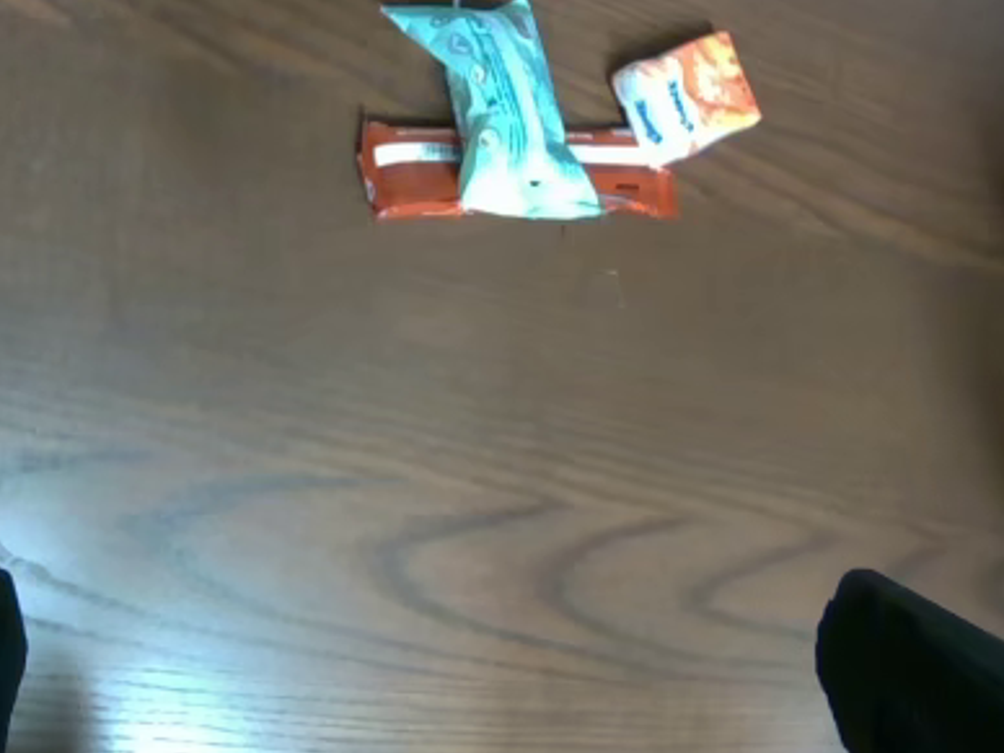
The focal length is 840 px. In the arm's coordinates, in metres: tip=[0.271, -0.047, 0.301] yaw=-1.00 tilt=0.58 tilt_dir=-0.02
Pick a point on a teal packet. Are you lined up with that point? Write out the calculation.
Teal packet: at (526, 179)
Going straight down, the gripper lands at: (182, 401)
Offset right in the image ≈ 0.143 m
Offset up in the image ≈ 0.102 m
Image right, in the arm's axes = (cos(yaw), sin(yaw)) = (cos(-1.00), sin(-1.00)) = (0.540, -0.841)
Image up, in the arm's axes = (-sin(yaw), cos(yaw)) = (0.841, 0.540)
Move = offset right × image right + offset up × image up = 0.143 × (0.540, -0.841) + 0.102 × (0.841, 0.540) = (0.163, -0.065) m
New position = tip + move = (0.271, -0.047) + (0.163, -0.065) = (0.434, -0.112) m
Distance to move = √(0.163² + (-0.065)²) = 0.175 m
Lined up (within 0.02 m)? 0.175 ≥ 0.02, so no
